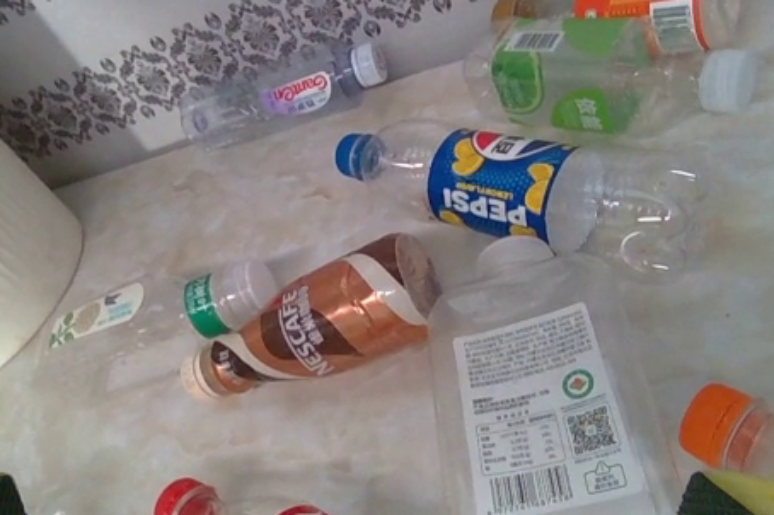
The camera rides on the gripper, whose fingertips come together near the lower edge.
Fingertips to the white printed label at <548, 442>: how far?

Approx. 18.3 centimetres.

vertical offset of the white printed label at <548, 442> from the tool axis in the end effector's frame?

Down by 10.4 centimetres.

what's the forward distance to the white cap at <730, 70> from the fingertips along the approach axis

Approx. 27.6 centimetres.

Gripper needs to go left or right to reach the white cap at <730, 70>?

Right.

